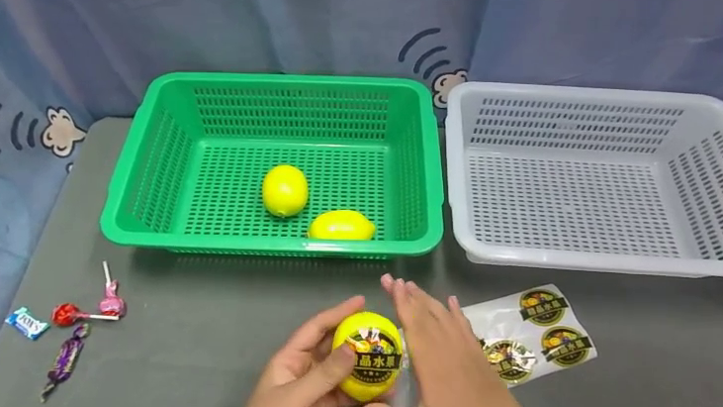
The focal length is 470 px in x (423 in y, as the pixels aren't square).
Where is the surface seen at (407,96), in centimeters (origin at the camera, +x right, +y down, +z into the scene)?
(5.8, -14.8, 60.2)

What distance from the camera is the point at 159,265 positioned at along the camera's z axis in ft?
1.84

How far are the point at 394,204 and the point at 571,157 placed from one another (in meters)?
0.25

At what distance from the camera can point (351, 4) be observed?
55.4 cm

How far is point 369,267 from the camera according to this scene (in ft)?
1.87

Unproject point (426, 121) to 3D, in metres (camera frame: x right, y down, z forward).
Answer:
(0.076, -0.106, 0.556)

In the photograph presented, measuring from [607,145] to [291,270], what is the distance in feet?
1.49

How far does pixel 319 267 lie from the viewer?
572 millimetres

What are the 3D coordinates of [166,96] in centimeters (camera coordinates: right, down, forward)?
(-24.4, -14.8, 58.9)

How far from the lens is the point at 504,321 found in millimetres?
589

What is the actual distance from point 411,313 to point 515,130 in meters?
0.35

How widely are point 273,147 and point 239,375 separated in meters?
0.34

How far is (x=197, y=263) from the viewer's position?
1.849ft

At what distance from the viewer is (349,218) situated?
1.861ft

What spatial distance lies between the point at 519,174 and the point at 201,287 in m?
0.43

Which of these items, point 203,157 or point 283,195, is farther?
point 203,157

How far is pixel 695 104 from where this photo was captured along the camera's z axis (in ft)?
2.02

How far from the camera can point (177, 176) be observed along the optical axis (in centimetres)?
60.7

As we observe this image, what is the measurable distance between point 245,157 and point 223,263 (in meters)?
0.17
